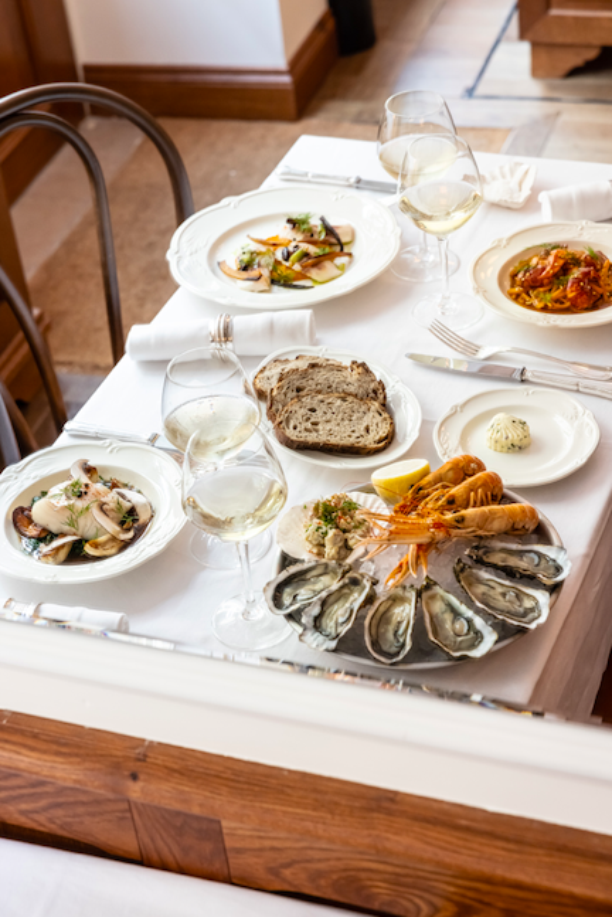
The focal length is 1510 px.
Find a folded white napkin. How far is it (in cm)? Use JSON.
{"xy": [242, 335], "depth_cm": 173.8}
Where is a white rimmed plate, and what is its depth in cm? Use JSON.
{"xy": [268, 221], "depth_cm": 200.6}
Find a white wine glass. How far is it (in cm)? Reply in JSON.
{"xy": [237, 518], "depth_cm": 133.1}
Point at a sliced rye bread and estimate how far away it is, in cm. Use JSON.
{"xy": [335, 424], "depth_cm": 158.7}
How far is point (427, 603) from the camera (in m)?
1.343
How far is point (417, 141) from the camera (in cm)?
173.5
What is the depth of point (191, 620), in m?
1.429
